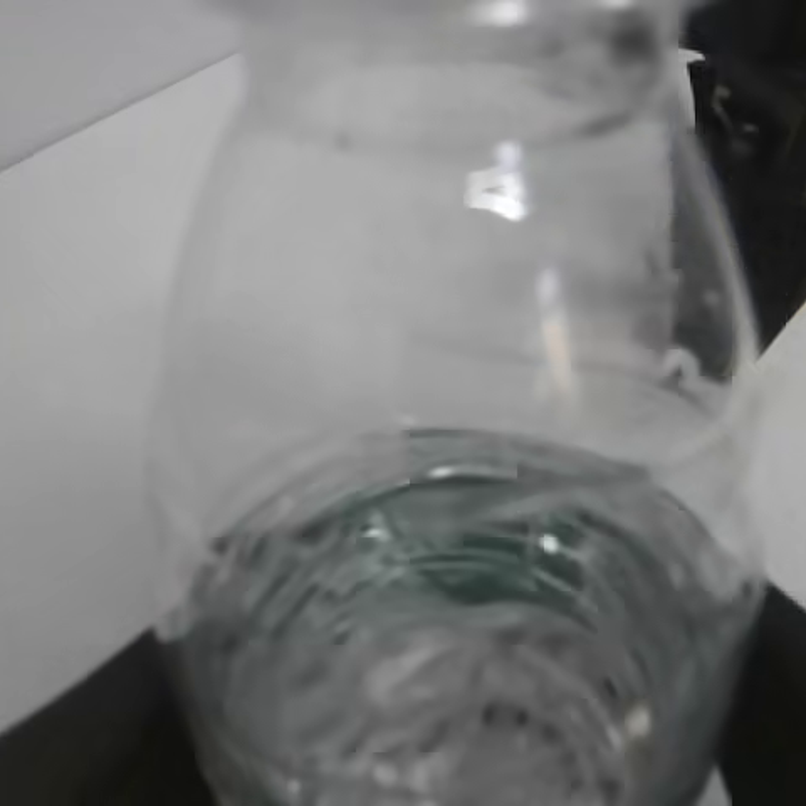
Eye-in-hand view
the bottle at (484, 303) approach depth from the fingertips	8 inches
